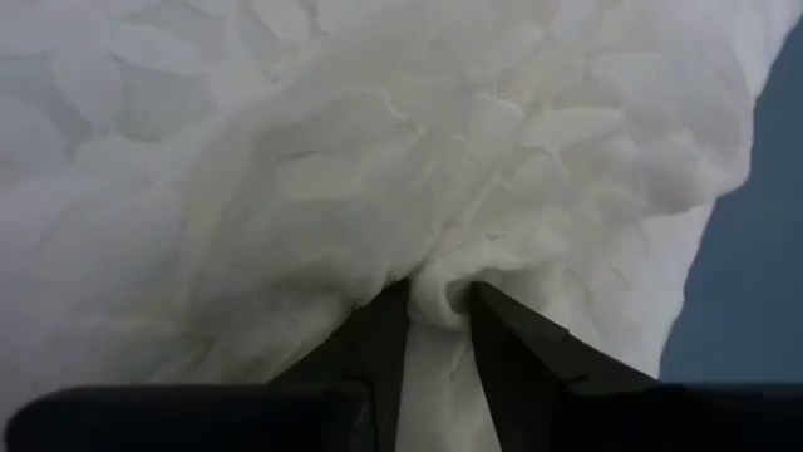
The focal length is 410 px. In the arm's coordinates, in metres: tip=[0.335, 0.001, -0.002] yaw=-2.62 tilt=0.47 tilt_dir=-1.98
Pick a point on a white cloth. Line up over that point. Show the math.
White cloth: at (274, 155)
Where the gripper would land: (442, 301)
Gap right in the image ≈ -0.042 m
Gap up in the image ≈ 0.037 m
Image right, in the arm's axes = (cos(yaw), sin(yaw)) = (cos(-2.62), sin(-2.62)) = (-0.867, -0.498)
Image up, in the arm's axes = (-sin(yaw), cos(yaw)) = (0.498, -0.867)
Move = gap right · image right + gap up · image up = -0.042 · (-0.867, -0.498) + 0.037 · (0.498, -0.867) = (0.055, -0.011) m
Goal = tip + move = (0.335, 0.001) + (0.055, -0.011) = (0.390, -0.010) m
Distance to move = √(0.055² + (-0.011)²) = 0.056 m
Lined up before moving (within 0.02 m)? 0.056 ≥ 0.02, so no
